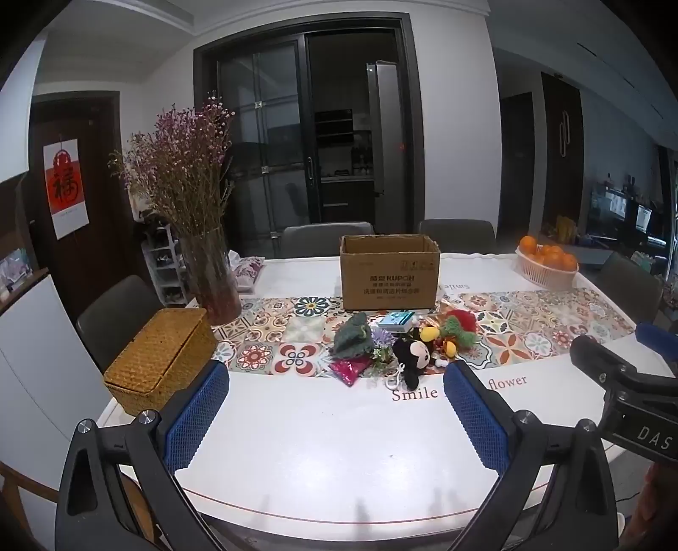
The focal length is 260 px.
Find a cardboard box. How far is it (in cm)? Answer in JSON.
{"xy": [387, 272], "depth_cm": 58.8}
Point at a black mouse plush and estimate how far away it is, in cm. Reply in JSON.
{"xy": [410, 352], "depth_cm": 42.7}
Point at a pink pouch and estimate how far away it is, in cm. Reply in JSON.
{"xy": [347, 370], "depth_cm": 45.4}
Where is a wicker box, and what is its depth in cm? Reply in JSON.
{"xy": [173, 347], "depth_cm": 41.6}
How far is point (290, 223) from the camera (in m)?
1.897
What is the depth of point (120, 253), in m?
1.412
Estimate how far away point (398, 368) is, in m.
0.428
